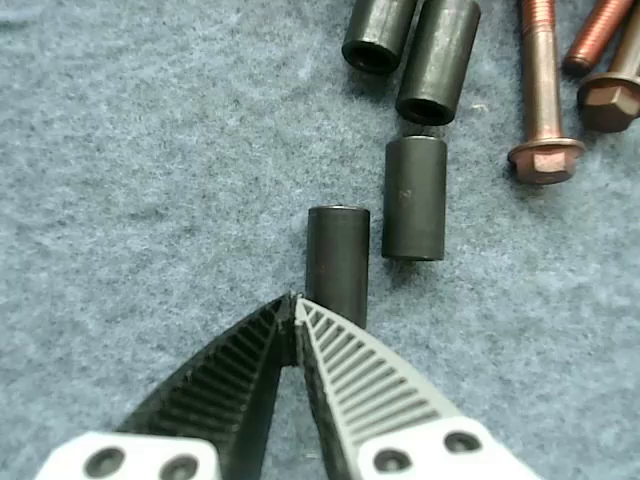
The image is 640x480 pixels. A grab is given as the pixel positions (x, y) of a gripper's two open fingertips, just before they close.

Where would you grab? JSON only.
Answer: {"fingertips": [[270, 217], [471, 234]]}

